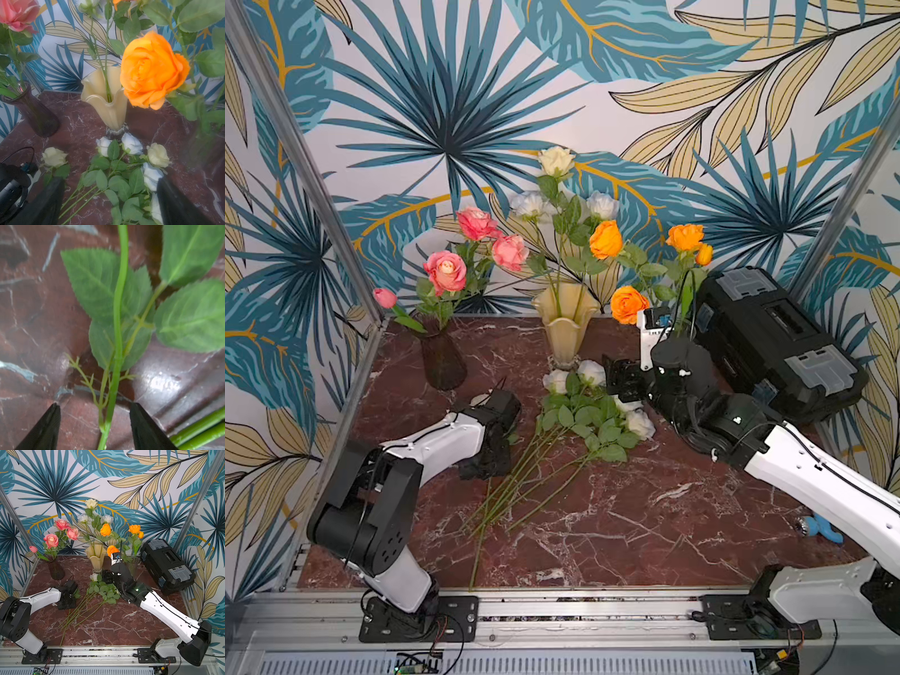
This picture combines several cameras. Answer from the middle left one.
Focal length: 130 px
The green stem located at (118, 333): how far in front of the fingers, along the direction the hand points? To be level with the green stem located at (118, 333), the gripper must still advance 0.4 in.
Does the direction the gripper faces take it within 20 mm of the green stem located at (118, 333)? nope
